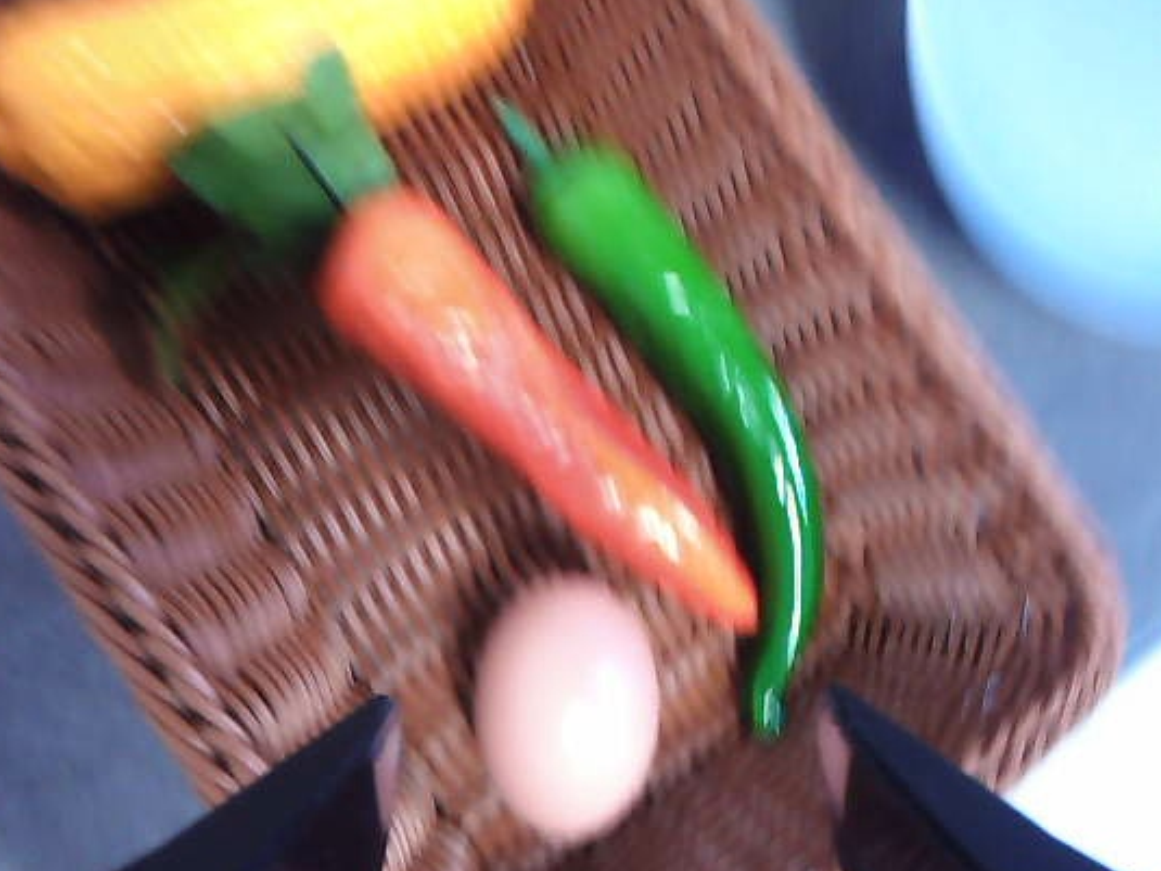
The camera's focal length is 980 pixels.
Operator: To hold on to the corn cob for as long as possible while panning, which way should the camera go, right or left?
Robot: Left
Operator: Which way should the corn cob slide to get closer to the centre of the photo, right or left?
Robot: Right
